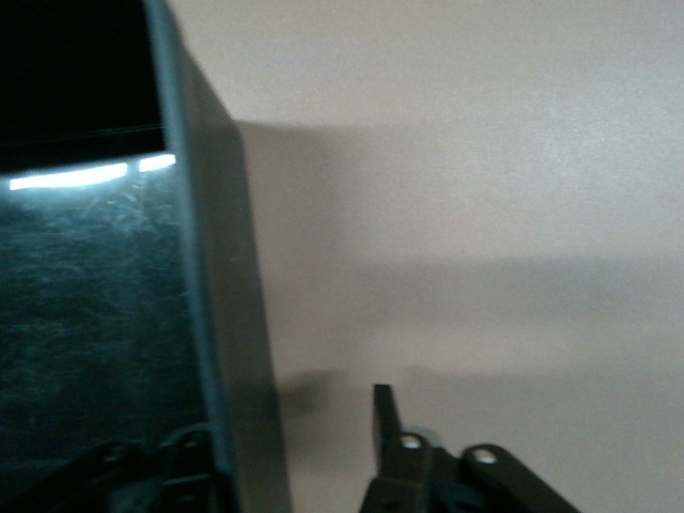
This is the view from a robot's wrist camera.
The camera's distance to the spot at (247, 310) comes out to 0.151 metres.
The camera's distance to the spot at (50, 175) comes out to 0.184 metres.
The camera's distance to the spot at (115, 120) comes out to 0.168 metres.
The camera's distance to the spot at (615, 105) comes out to 0.183 metres.
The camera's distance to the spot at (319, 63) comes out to 0.181 metres.
